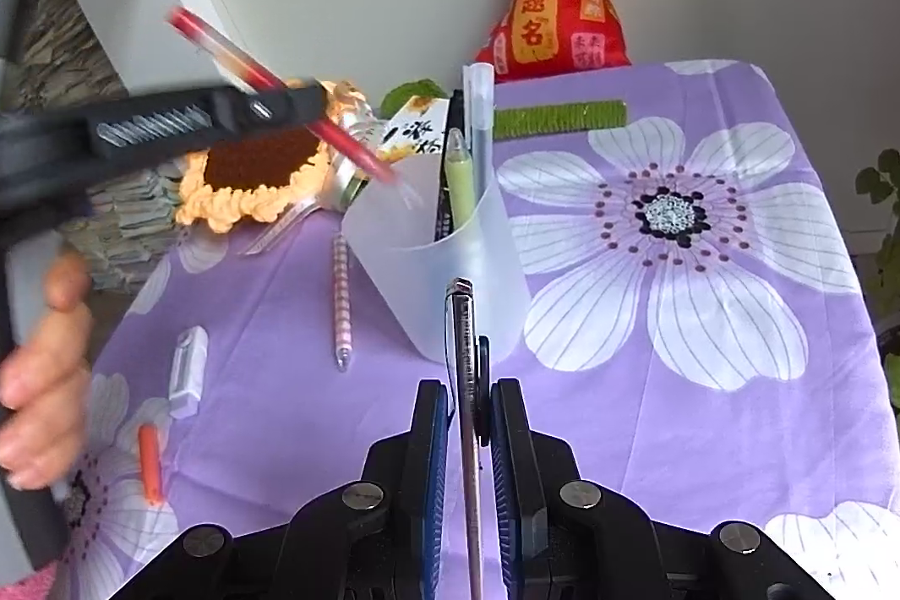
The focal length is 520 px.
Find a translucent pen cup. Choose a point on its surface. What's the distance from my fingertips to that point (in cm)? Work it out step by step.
Where the fingertips would meet: at (470, 403), depth ≈ 12.9 cm
Translucent pen cup: at (393, 264), depth ≈ 22.6 cm
Ahead = object depth - fingertip depth = 22.6 - 12.9 = 9.7 cm
Right of the fingertips ≈ -3.3 cm
Down from the fingertips ≈ -3.5 cm
Straight-line distance = √(ahead² + right² + down²) = √(9.7² + (-3.3)² + (-3.5)²) = 10.8 cm
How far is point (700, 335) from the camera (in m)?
0.247
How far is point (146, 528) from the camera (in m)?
0.251
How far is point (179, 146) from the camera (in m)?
0.114
